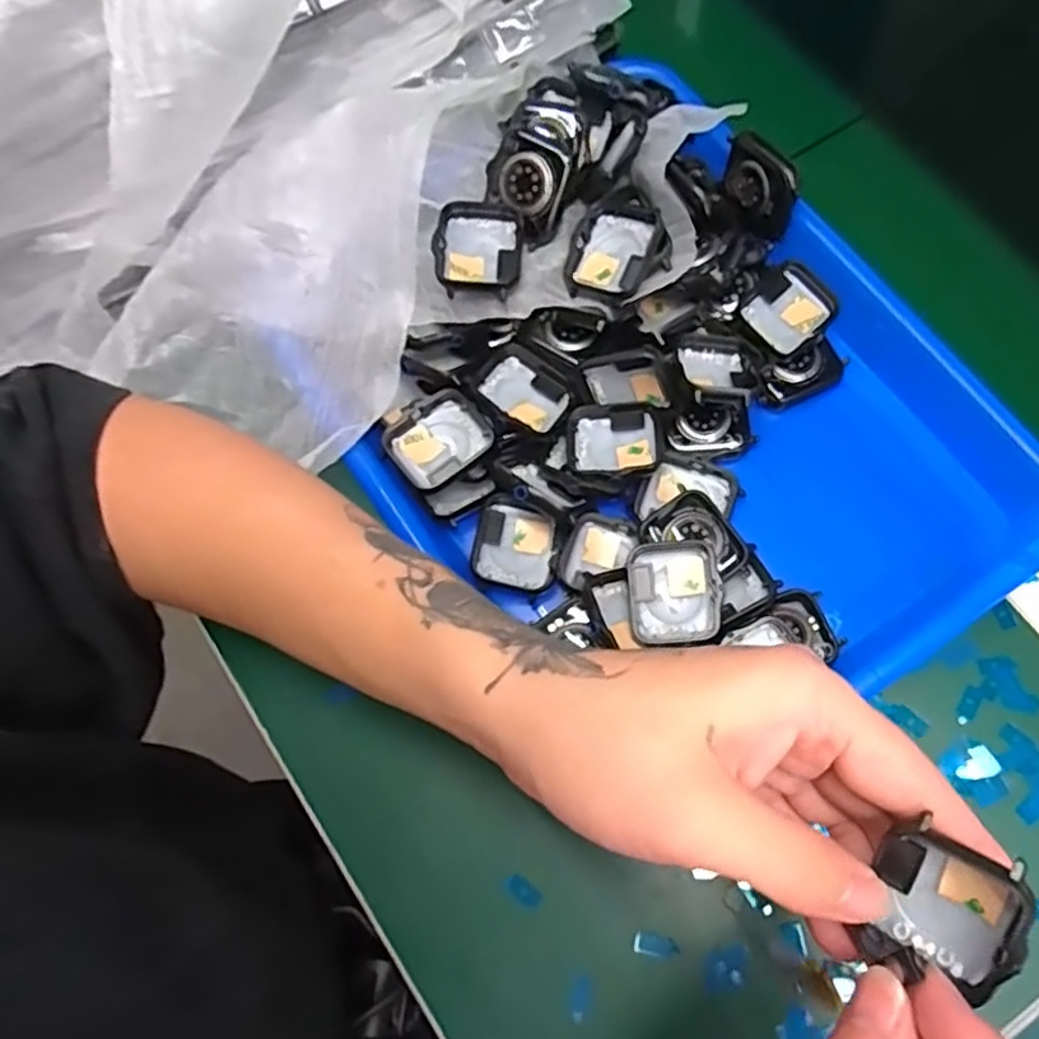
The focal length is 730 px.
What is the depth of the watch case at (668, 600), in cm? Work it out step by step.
Edges: (672, 542), (672, 646)
Physical span ≈ 4.4 cm
Apparent span = 646 - 542 = 104 px
Depth = focal length · physical span / apparent span = 730 · 4.4 / 104 = 30.9 cm
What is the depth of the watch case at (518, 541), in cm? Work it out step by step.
Edges: (513, 503), (513, 589)
Physical span ≈ 3.9 cm
Apparent span = 589 - 503 = 86 px
Depth = focal length · physical span / apparent span = 730 · 3.9 / 86 = 33.1 cm
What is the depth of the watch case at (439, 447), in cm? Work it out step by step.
Edges: (398, 468), (476, 406)
Physical span ≈ 4.5 cm
Apparent span = √((476 - 398)² + (468 - 406)²) = 100 px
Depth = focal length · physical span / apparent span = 730 · 4.5 / 100 = 32.9 cm
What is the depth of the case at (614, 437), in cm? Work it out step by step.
Edges: (566, 442), (663, 442)
Physical span ≈ 4.4 cm
Apparent span = 663 - 566 = 97 px
Depth = focal length · physical span / apparent span = 730 · 4.4 / 97 = 33.1 cm
